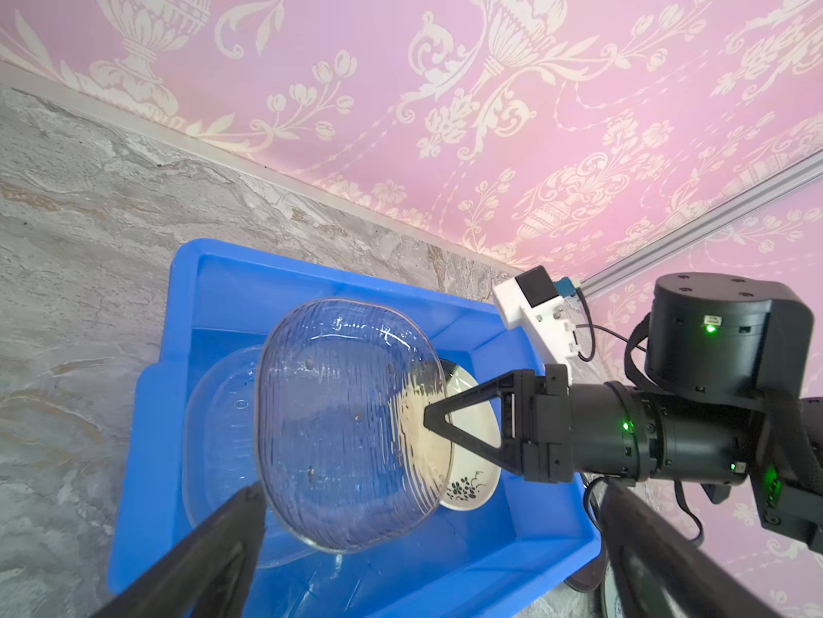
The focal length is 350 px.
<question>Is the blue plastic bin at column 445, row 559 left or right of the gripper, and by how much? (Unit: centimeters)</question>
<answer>right: 1.2 centimeters</answer>
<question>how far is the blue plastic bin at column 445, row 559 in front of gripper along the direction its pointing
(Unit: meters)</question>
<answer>about 0.127 meters</answer>
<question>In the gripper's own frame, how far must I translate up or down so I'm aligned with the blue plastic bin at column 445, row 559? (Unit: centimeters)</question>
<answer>down: 26.0 centimeters</answer>
